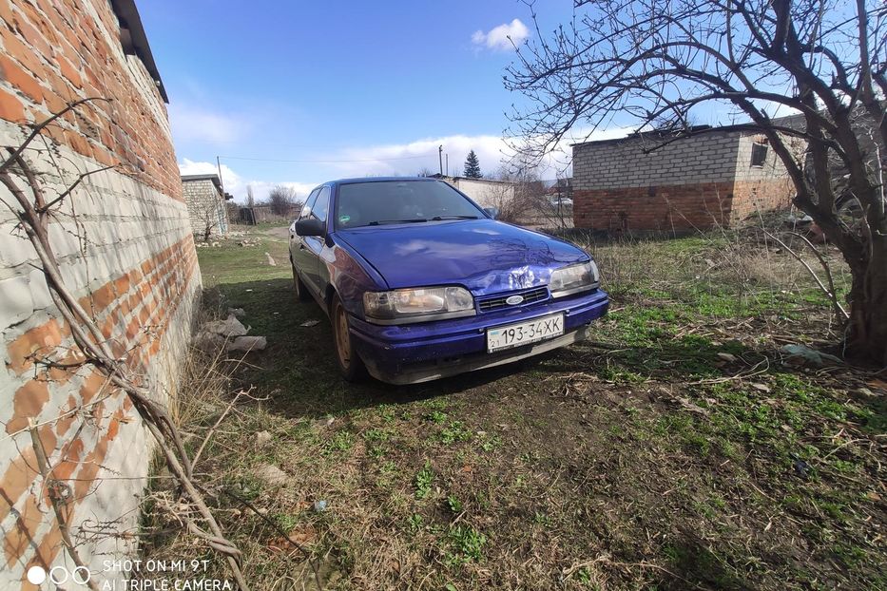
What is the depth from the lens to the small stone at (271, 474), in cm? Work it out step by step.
Opposite edges: (258, 466), (286, 483)
True size across the view ≈ 16.7 cm
Size in the image = sqrt((286 - 258)^2 + (483 - 466)^2) = 33 px
Focal length ≈ 370 px
Depth = focal length * true size / size in the image = 370 * 16.7 / 33 = 187.2 cm
